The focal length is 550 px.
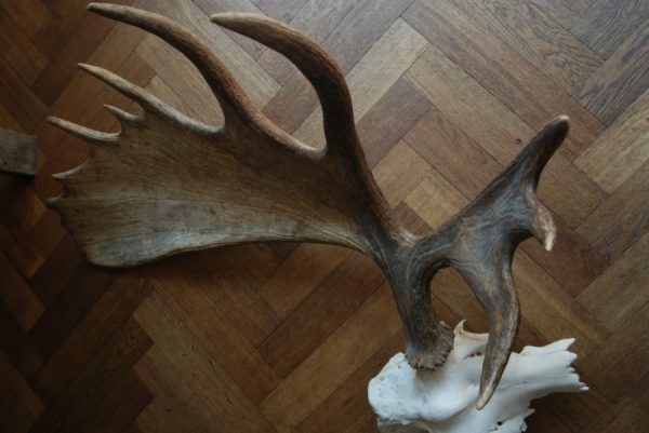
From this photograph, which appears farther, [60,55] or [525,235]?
[60,55]

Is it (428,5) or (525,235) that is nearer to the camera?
(525,235)

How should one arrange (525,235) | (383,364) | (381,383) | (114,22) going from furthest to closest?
(114,22), (383,364), (381,383), (525,235)

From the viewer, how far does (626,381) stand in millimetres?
1221

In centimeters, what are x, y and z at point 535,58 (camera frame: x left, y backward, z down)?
(-50, -129, -37)

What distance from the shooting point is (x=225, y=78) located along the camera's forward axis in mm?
1039

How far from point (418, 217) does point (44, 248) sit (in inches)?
44.5

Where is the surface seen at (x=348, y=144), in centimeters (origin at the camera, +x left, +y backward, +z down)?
(-5, -102, -14)

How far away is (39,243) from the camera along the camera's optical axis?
1674 millimetres

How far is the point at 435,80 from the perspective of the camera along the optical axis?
135cm

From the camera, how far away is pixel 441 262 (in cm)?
101

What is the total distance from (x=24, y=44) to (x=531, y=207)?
5.30ft

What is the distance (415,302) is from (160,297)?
2.64 ft

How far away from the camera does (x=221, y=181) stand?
1254 millimetres

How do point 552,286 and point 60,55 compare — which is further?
point 60,55

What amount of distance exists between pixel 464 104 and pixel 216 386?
0.98 meters

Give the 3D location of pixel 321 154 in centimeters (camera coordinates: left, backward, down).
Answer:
(1, -107, -12)

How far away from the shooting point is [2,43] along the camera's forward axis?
1740mm

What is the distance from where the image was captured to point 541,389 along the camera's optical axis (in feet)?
3.58

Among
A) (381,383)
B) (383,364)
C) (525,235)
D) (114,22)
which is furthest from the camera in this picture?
(114,22)

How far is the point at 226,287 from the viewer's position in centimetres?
149

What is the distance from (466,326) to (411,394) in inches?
10.6

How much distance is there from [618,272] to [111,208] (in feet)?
4.05
